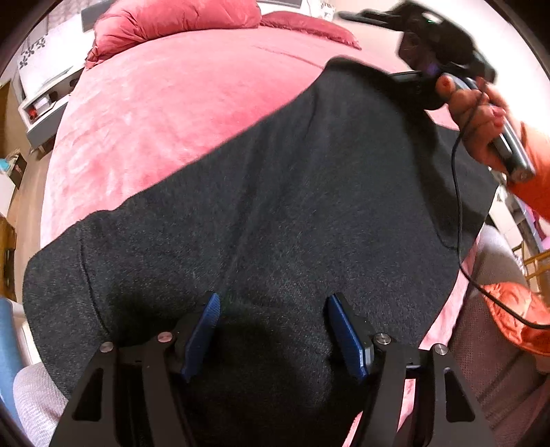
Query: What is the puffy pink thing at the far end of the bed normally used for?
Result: Resting your head on.
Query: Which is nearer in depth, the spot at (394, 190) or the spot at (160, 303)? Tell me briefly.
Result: The spot at (160, 303) is closer to the camera.
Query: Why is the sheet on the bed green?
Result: It's pink, not green.
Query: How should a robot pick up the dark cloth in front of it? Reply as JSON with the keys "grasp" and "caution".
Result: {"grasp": "pinch a folded edge or corner between the fingertips and lift slowly", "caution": "avoid gathering up the bedding underneath along with it"}
